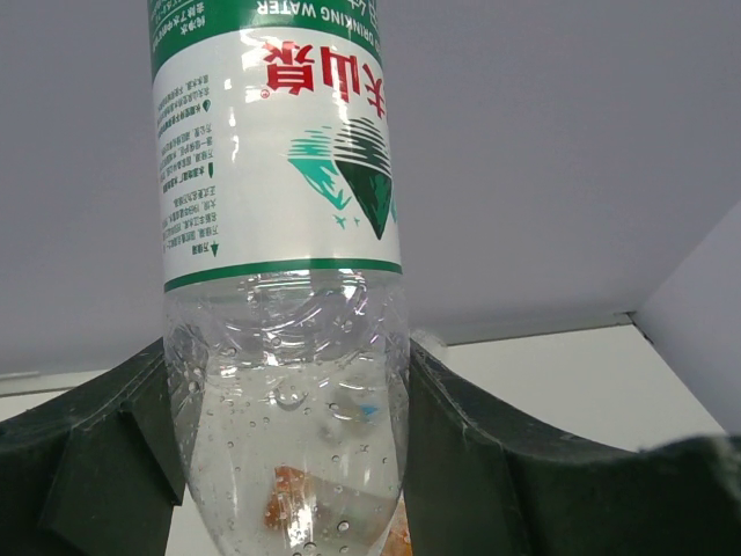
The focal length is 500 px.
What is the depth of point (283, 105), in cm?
10.3
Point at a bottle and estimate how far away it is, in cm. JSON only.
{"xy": [288, 336], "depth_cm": 10.0}
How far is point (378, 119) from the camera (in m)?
0.117
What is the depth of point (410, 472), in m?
0.107
